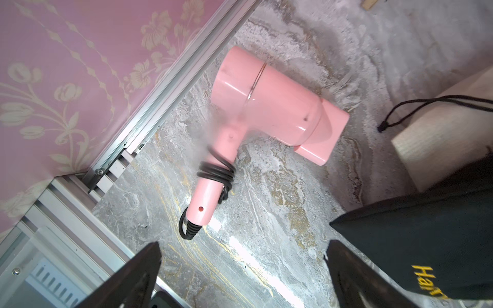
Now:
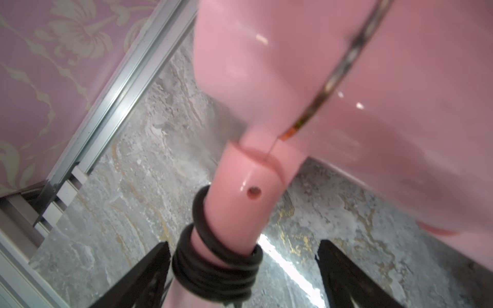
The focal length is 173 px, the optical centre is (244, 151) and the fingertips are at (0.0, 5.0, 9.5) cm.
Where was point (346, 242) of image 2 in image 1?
[275, 172]
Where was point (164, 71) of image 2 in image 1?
[186, 95]
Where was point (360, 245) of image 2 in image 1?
[282, 173]
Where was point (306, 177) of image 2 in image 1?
[255, 142]
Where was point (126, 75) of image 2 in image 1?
[154, 97]
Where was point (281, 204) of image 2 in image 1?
[245, 156]
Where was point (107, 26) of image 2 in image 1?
[151, 72]
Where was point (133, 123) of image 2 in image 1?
[168, 121]
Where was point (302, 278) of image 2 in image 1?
[257, 193]
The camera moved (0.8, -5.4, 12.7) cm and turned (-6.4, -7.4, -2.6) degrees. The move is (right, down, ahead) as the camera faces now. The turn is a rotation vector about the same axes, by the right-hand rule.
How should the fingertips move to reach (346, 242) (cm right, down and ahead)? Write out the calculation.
In image 1: (275, 172)
Lens distortion: small
Without the rotation = (275, 172) rotated by (6.4, 7.4, 2.6) degrees = (298, 155)
Parallax in y = 155 - 242 = -87 px
Pixels from centre = 155 - 151 = 4 px
Depth = (focal length × move down - pixels from centre × move ahead) / parallax = (173 × (-5.4) - 4 × 12.7) / (-87) = (-934.2 - 50.8) / (-87) = -985 / (-87) = 11.3 cm
Right of the camera ≈ 6.6 cm
Down from the camera ≈ 5.6 cm
Offset = (right, down, depth) - fingertips = (6.6, 5.6, 11.3) - (0.0, 5.0, 9.5) = (6.6, 0.6, 1.8) cm
Between the fingers? no
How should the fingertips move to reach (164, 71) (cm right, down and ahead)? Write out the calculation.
In image 1: (186, 95)
Lens distortion: small
Without the rotation = (186, 95) rotated by (6.4, 7.4, 2.6) degrees = (211, 73)
Parallax in x = 211 - 164 = 47 px
Pixels from centre = 211 - 244 = -33 px
Depth = (focal length × move right - pixels from centre × move ahead) / parallax = (173 × 0.8 - (-33) × 12.7) / 47 = (138.4 - (-419.1)) / 47 = 557.5 / 47 = 11.9 cm
Right of the camera ≈ -5.5 cm
Down from the camera ≈ -5.1 cm
Offset = (right, down, depth) - fingertips = (-5.5, -5.1, 11.9) - (0.0, 5.0, 9.5) = (-5.5, -10.1, 2.4) cm
Between the fingers? no
